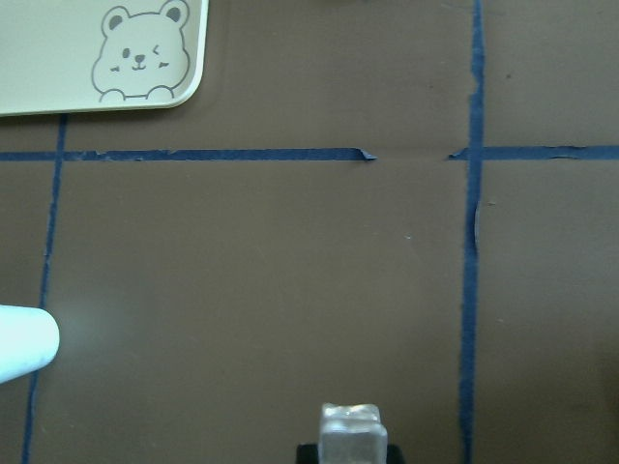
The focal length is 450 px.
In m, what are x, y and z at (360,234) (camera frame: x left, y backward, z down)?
(-0.039, -0.349, 0.003)

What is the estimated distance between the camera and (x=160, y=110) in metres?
0.42

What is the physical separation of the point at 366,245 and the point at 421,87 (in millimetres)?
129

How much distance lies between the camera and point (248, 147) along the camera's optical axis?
1.266ft

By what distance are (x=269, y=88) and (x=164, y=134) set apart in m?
0.11

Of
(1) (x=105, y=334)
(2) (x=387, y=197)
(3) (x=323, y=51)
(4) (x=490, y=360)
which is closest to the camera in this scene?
(4) (x=490, y=360)

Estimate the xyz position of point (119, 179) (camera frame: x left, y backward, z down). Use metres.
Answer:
(0.181, -0.424, -0.049)

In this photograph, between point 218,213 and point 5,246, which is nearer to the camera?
point 218,213

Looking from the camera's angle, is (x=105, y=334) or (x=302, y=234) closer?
(x=302, y=234)

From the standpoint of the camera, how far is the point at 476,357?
31.5cm

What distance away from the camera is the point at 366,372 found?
0.34 meters

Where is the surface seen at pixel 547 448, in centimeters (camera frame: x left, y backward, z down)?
(-15.7, -29.6, 14.5)

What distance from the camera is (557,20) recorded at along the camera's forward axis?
321mm

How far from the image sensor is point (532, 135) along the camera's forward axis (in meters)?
0.32

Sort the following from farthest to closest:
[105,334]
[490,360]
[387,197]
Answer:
[105,334] > [387,197] > [490,360]

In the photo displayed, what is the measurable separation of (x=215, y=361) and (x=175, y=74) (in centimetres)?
26.0

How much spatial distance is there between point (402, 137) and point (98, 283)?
0.31 meters

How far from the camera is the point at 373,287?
0.34m

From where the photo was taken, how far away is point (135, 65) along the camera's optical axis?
1.406ft

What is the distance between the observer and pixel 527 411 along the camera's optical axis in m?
0.30

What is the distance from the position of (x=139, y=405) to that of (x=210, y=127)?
0.832 feet

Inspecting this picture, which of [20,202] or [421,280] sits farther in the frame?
[20,202]

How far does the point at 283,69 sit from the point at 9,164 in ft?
1.03
